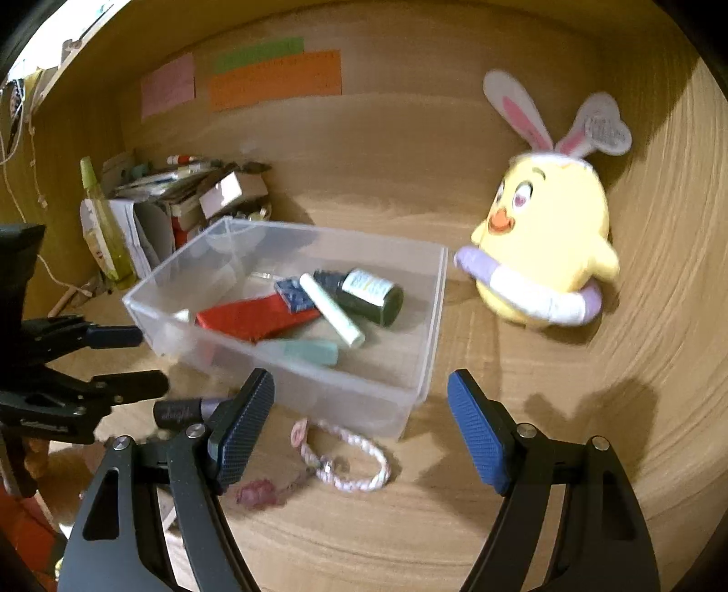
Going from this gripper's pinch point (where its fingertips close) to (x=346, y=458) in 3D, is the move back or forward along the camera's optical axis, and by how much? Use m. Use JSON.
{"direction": "forward", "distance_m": 0.045}

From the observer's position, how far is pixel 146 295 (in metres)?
0.210

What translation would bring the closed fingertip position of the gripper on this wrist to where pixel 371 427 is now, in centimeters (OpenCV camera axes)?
(0.8, 4.8, 4.8)

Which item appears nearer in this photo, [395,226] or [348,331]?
[348,331]

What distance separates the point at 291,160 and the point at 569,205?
0.339 m

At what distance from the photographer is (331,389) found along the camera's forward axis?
0.154 m

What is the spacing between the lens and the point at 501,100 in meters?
0.219

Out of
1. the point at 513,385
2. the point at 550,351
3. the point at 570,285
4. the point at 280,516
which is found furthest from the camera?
the point at 550,351

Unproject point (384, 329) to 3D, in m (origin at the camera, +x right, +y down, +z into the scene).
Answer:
(0.025, 0.025, 0.270)

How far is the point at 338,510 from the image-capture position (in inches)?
5.70

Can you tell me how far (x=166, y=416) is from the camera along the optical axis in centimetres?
16.5

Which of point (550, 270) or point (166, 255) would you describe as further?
point (166, 255)

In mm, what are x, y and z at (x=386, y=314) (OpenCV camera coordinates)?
(25, 11, 249)

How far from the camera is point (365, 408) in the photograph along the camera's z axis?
158mm

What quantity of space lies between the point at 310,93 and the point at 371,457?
394 mm

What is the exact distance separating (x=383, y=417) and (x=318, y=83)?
0.367m

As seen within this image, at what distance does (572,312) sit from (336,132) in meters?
0.329

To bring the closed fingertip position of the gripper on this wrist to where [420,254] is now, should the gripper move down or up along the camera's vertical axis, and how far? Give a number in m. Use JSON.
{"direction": "up", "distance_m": 0.082}

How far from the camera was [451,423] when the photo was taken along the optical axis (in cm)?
19.3

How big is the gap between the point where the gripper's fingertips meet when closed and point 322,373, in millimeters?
25

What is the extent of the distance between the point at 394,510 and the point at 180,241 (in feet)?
1.340

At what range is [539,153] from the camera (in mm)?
200

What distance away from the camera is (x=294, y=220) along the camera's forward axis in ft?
1.326

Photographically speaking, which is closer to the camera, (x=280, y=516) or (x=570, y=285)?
(x=280, y=516)

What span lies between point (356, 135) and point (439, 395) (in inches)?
12.13

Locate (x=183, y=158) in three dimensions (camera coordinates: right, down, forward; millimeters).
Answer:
(-288, -237, 352)

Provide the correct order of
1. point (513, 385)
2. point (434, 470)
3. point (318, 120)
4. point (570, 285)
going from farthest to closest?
1. point (318, 120)
2. point (513, 385)
3. point (570, 285)
4. point (434, 470)
